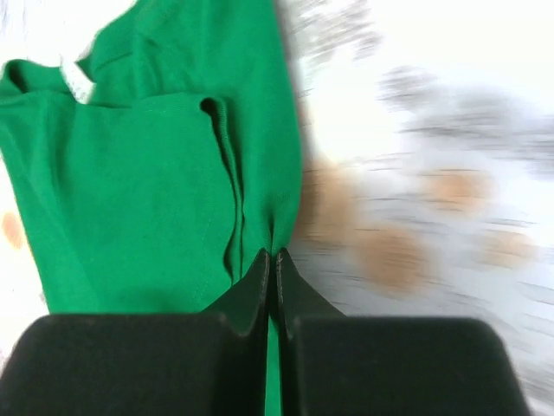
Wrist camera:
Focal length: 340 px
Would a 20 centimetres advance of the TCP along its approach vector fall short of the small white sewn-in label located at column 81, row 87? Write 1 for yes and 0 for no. 0
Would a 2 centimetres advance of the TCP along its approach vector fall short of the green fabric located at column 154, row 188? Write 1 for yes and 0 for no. 1
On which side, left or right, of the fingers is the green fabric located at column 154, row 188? left
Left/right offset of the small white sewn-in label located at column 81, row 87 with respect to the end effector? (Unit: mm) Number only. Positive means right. -125
